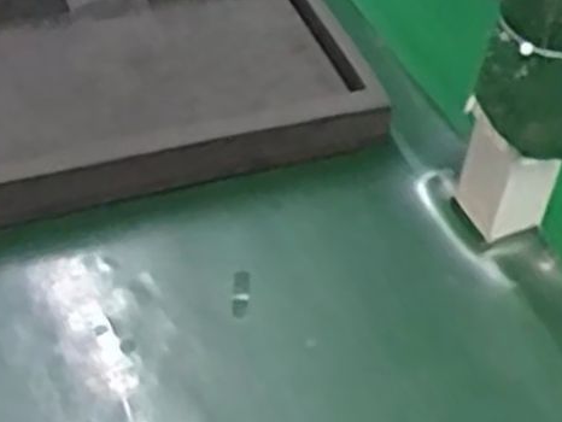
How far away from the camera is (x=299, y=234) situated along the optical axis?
0.594m

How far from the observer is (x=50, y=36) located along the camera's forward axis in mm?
718

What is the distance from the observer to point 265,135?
608 millimetres

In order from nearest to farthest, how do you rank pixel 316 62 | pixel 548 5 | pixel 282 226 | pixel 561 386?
1. pixel 548 5
2. pixel 561 386
3. pixel 282 226
4. pixel 316 62

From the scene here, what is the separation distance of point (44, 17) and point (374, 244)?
0.321m

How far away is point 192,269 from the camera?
1.876 feet

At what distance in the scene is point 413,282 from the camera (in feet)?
1.864

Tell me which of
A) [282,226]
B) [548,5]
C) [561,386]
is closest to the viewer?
[548,5]

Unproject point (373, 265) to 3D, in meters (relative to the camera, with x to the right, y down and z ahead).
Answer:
(0.056, 0.033, 0.577)

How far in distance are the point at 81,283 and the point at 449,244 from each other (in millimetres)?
221

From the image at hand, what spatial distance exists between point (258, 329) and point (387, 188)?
139 mm

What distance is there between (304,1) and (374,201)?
7.97 inches

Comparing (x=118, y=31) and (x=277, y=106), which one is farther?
(x=118, y=31)

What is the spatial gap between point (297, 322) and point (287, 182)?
0.368ft

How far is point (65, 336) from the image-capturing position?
1.755 ft

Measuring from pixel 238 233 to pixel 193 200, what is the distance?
1.66 inches

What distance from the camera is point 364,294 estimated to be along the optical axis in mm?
562

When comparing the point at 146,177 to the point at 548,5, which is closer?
the point at 548,5

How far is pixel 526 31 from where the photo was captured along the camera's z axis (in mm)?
483

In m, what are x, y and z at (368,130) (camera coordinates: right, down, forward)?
(0.058, -0.053, 0.632)

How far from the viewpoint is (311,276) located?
1.877ft

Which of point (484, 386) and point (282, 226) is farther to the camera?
point (282, 226)

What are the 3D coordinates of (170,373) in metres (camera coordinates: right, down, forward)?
(-0.059, 0.087, 0.523)
